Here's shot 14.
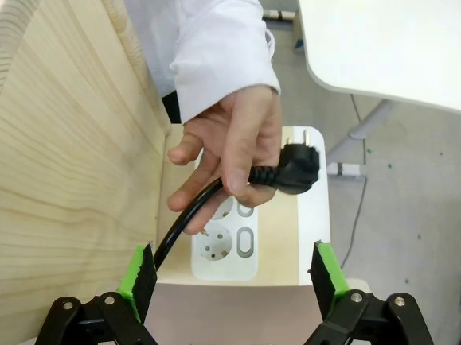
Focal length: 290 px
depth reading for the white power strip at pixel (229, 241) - 29 cm.
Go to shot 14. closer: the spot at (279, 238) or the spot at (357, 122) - The spot at (279, 238).
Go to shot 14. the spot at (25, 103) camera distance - 9 cm.
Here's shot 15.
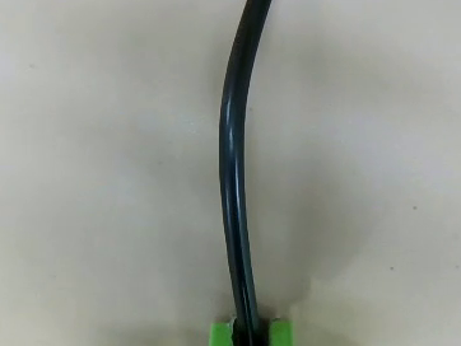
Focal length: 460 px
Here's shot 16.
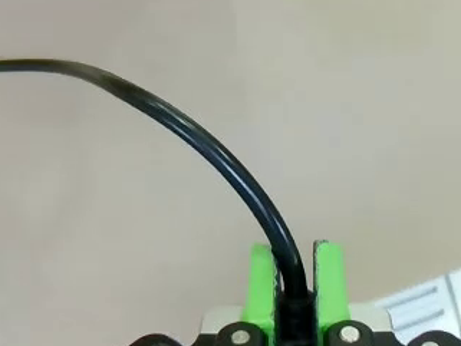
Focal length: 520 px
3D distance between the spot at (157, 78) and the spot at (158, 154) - 7 cm.
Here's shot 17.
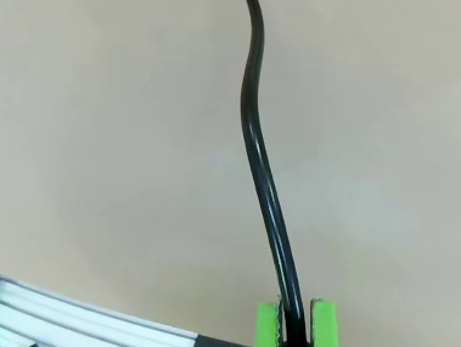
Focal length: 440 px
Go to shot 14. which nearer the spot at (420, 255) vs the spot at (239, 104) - The spot at (239, 104).
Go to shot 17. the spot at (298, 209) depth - 30 cm.
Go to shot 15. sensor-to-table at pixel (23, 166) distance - 15 cm.
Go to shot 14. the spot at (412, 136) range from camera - 140 cm.
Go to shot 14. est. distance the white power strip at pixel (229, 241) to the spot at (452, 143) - 179 cm.
